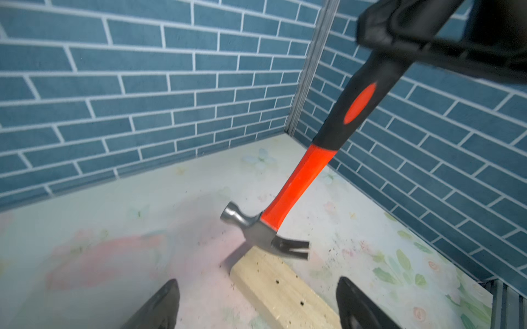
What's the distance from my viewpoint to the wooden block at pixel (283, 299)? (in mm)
It's roughly 299 millimetres from the lens.
